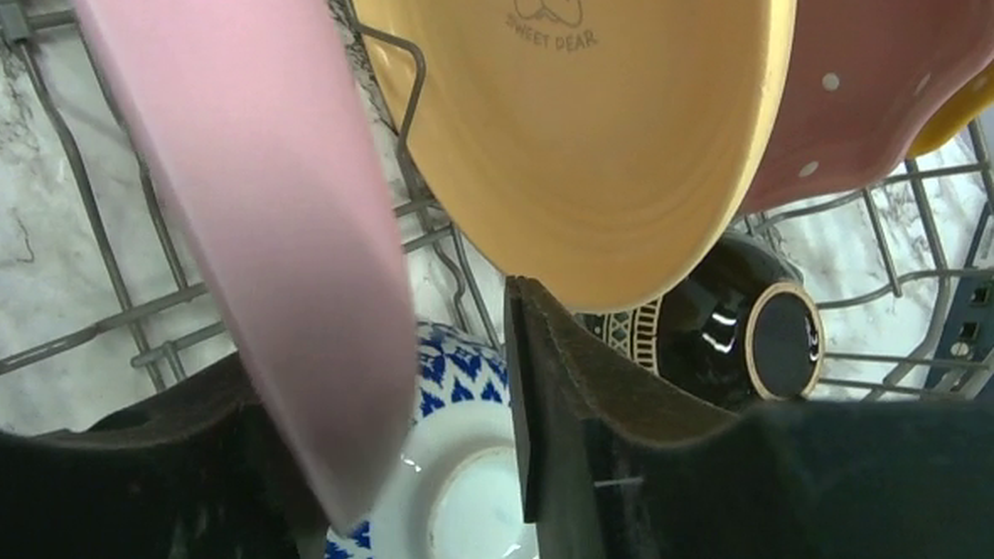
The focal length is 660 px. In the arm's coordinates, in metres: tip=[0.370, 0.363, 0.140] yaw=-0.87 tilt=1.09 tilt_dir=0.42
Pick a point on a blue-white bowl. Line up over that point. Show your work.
Blue-white bowl: at (445, 543)
Going straight down, the gripper lands at: (300, 305)
Gap right in the picture ~ 0.030 m
Gap up in the picture ~ -0.073 m
Picture right, in the arm's axes = (cos(yaw), sin(yaw)) = (cos(-0.87), sin(-0.87)) = (0.645, -0.764)
Picture up, in the arm's axes = (-sin(yaw), cos(yaw)) = (0.764, 0.645)
Move = gap right * picture right + gap up * picture up = 0.030 * (0.645, -0.764) + (-0.073) * (0.764, 0.645) = (-0.036, -0.070) m
Goal = tip + move = (0.370, 0.363) + (-0.036, -0.070) = (0.334, 0.293) m
Length of the move = sqrt((-0.036)**2 + (-0.070)**2) = 0.079 m
Already lined up (within 0.02 m)? 0.079 >= 0.02, so no
